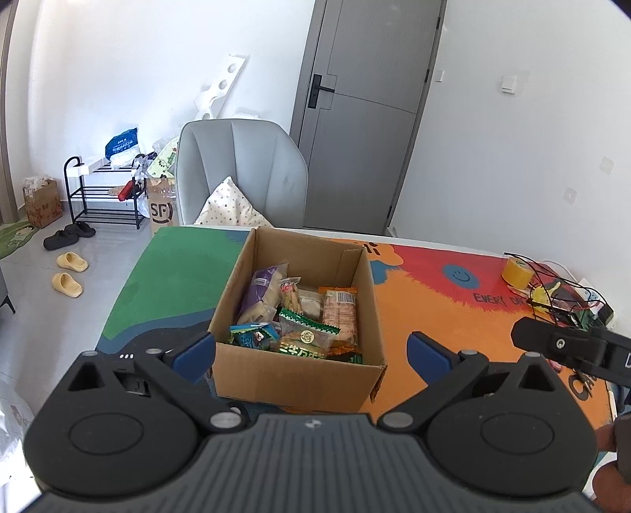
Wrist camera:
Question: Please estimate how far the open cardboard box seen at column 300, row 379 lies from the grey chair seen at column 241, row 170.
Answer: About 0.82 metres.

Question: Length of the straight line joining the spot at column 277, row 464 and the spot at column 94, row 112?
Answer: About 2.32 metres.

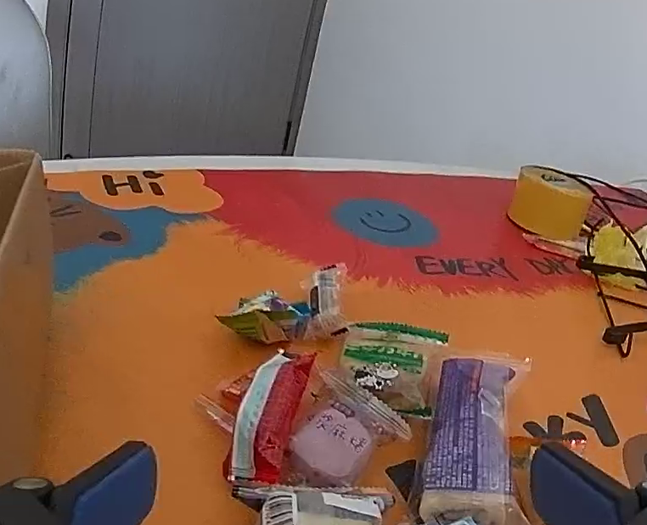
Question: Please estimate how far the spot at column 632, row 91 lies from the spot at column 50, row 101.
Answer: About 0.91 metres.

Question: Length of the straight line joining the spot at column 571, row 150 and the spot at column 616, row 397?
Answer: About 0.76 metres.

